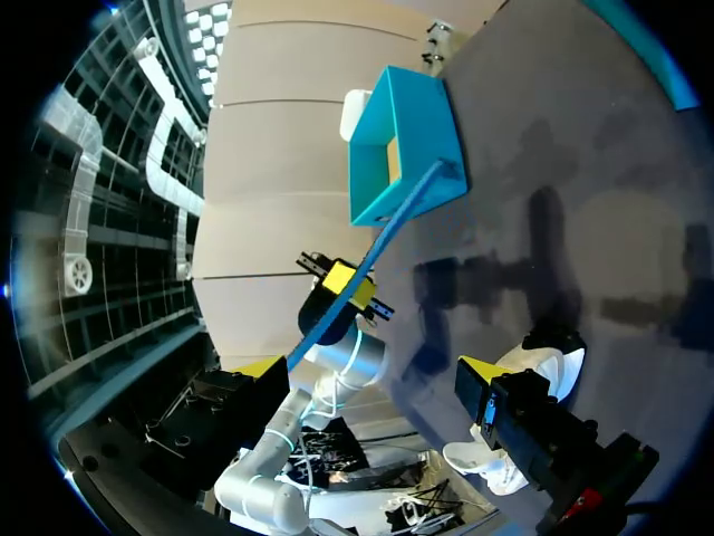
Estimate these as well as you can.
For this image, determine the depth of point column 523, row 295.
Answer: about 29 centimetres
If you measured straight from point column 304, row 118 to point column 523, row 295 with a ruler, what would you get?
Answer: about 192 centimetres
I want to know how far point column 223, row 192 is from the camera.
Answer: about 150 centimetres
How far into the scene is point column 405, row 467, counting from the camera?
Answer: about 199 centimetres
Camera-wise, point column 489, row 345 or point column 304, row 118, which is closer?
Answer: point column 489, row 345
What distance is there between point column 290, row 295 and point column 405, row 467?
Answer: about 229 centimetres
